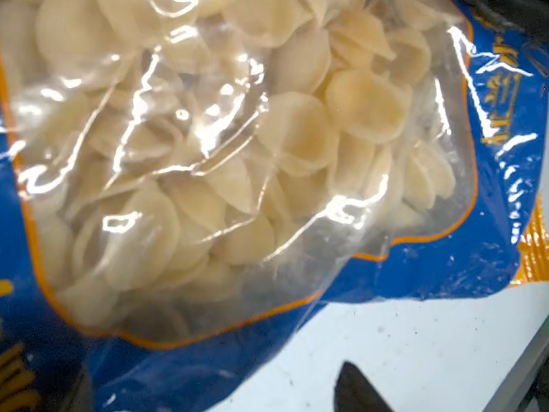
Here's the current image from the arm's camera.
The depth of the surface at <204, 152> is 0.093 m.
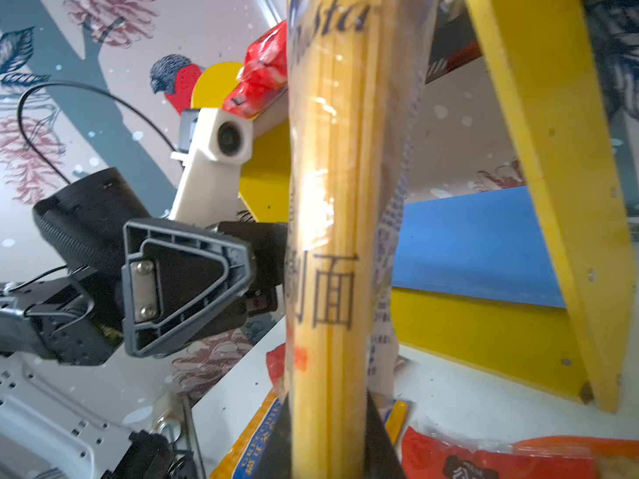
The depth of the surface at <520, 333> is 0.392 m.
